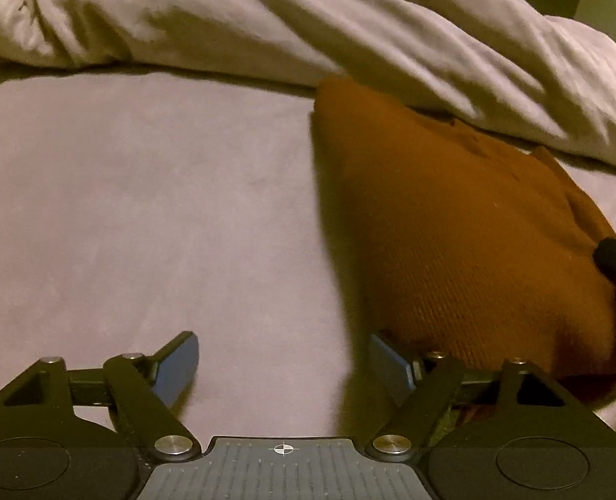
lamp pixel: Lamp not found.
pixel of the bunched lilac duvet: (x=281, y=21)
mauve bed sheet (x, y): (x=82, y=217)
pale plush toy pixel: No pale plush toy in view.
